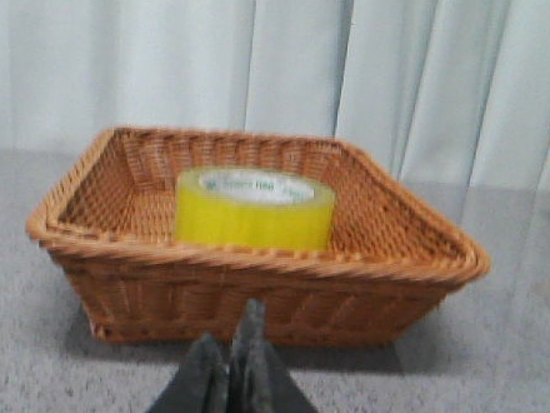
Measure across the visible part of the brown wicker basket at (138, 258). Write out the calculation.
Physical size ≈ 23.9 cm
Edge pixels: (27, 233), (476, 242)
Size in pixels = √((476 − 27)² + (242 − 233)²) = 449 px
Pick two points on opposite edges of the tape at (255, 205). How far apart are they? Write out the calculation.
Physical size ≈ 10.5 cm
Edge pixels: (177, 204), (332, 213)
Size in pixels = √((332 − 177)² + (213 − 204)²) = 155 px
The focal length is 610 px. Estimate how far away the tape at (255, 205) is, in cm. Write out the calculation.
Distance from the camera = focal length × physical size ÷ size in pixels = 610 × 10.5 ÷ 155 = 41.3 cm
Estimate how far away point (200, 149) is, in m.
0.603
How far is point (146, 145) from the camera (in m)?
0.596
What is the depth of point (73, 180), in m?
0.399
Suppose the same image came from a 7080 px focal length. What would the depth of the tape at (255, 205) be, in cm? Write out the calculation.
Distance from the camera = focal length × physical size ÷ size in pixels = 7080 × 10.5 ÷ 155 = 479.6 cm
